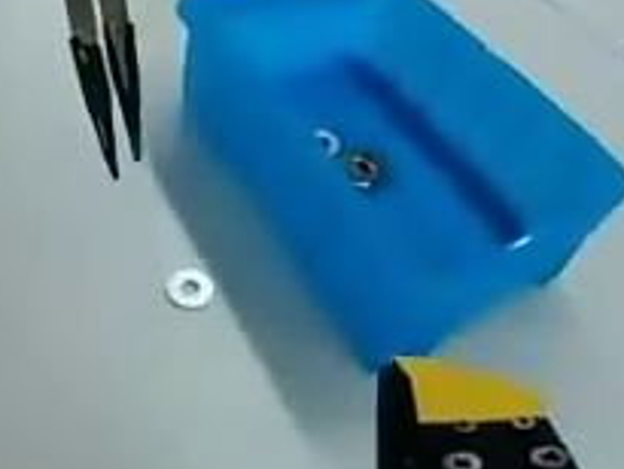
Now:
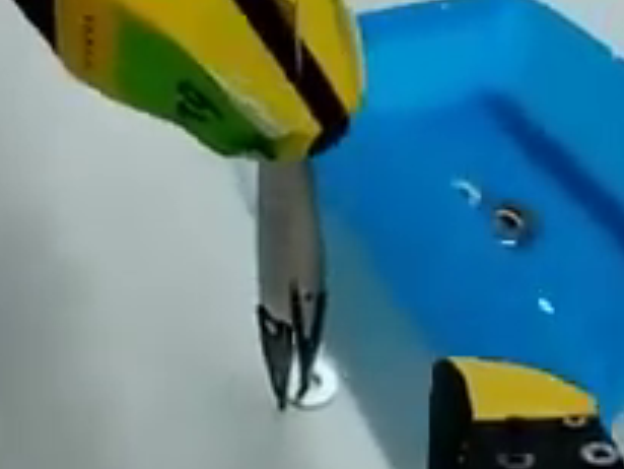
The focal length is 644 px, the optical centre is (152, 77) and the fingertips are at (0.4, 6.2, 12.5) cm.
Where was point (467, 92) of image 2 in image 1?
[332, 57]
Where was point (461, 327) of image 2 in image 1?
[319, 253]
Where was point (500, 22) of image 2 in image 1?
out of view
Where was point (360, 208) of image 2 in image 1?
[240, 152]
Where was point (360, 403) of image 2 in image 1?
[238, 315]
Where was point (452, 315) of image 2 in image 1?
[312, 242]
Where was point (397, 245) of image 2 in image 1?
[265, 180]
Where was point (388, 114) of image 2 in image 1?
[261, 71]
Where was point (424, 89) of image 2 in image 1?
[294, 52]
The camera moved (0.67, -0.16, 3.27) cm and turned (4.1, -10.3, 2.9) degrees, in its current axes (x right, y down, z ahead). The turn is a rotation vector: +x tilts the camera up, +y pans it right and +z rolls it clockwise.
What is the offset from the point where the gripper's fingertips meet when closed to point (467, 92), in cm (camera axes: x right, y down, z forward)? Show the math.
In image 1: (332, 57)
Lens distortion: too large to triangulate
Estimated depth ≈ 26.3 cm
Right of the camera ≈ 14.0 cm
Down from the camera ≈ 0.7 cm
From the fingertips = (right, down, depth) - fingertips = (14.0, 0.7, 26.3) - (0.4, 6.2, 12.5) = (13.6, -5.5, 13.8) cm
Would the fingertips close on that exact spot? no
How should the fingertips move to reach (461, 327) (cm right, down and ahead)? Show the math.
In image 1: (319, 253)
Lens distortion: too large to triangulate
Estimated depth ≈ 15.6 cm
Right of the camera ≈ 8.6 cm
Down from the camera ≈ 7.0 cm
From the fingertips = (right, down, depth) - fingertips = (8.6, 7.0, 15.6) - (0.4, 6.2, 12.5) = (8.2, 0.8, 3.1) cm
Would the fingertips close on that exact spot? no
